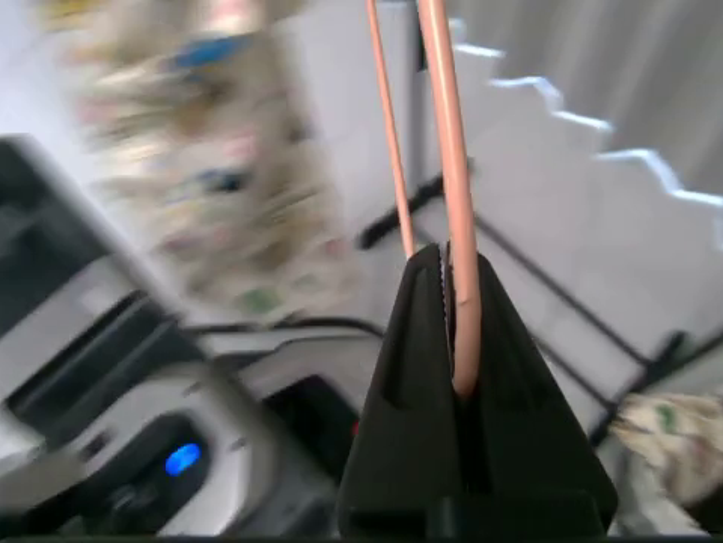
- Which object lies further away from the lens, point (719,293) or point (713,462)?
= point (719,293)
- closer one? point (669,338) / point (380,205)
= point (669,338)
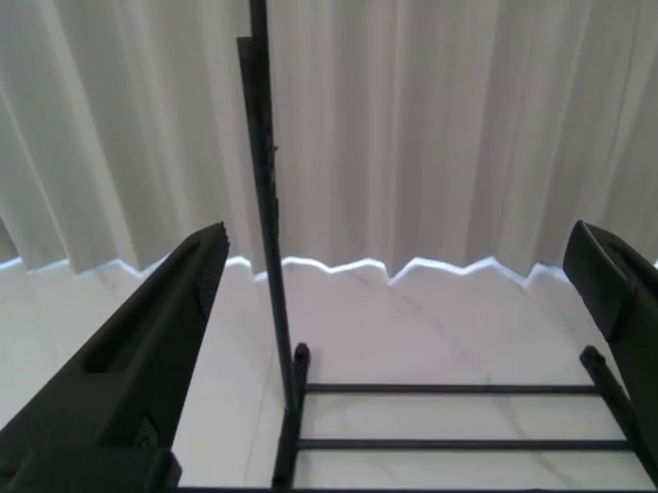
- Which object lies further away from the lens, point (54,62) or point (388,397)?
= point (54,62)
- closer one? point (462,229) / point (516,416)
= point (516,416)
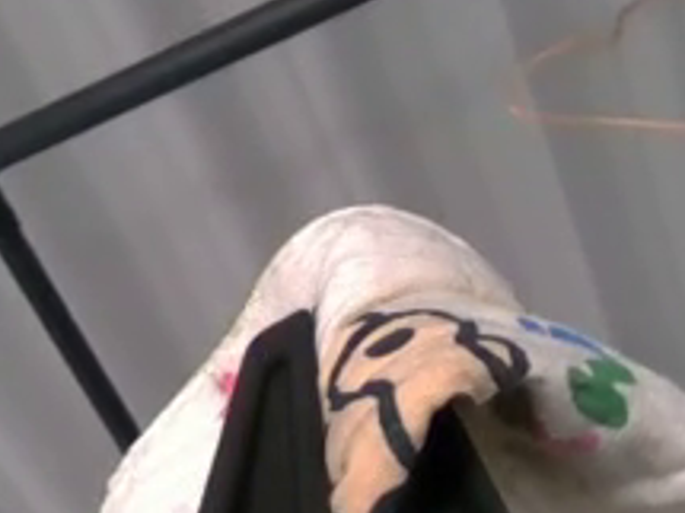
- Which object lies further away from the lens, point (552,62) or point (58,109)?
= point (552,62)
